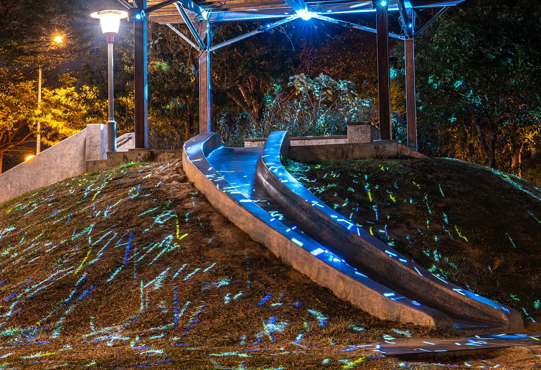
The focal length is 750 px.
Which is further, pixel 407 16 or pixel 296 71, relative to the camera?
pixel 296 71

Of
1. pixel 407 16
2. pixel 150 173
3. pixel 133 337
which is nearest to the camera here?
pixel 133 337

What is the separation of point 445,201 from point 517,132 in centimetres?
1071

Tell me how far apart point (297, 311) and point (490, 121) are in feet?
47.9

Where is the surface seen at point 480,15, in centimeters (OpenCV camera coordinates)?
(570, -461, 2060)

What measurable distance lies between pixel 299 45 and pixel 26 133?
14801 millimetres

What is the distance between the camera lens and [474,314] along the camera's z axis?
8534 millimetres

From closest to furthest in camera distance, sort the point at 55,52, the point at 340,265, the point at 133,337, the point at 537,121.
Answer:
the point at 133,337, the point at 340,265, the point at 537,121, the point at 55,52

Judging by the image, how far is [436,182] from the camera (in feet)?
41.9

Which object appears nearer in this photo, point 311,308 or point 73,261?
point 311,308

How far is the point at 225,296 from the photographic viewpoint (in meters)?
8.81

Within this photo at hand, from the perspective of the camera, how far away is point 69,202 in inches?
509

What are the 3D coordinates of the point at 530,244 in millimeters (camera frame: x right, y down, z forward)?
(3768, 867, 10988)

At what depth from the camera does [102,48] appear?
31936mm

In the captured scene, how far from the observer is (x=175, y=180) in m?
13.0

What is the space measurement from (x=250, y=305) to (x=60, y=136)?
76.0 feet

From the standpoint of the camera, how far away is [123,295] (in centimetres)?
897

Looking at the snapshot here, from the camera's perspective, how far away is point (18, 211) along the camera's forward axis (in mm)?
13295

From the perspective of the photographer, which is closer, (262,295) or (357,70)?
(262,295)

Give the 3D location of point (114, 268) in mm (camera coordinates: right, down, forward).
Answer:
(-2032, 1089, 9746)

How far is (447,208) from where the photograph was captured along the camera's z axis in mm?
11768

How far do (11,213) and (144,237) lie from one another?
12.6 ft

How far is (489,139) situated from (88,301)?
1596cm
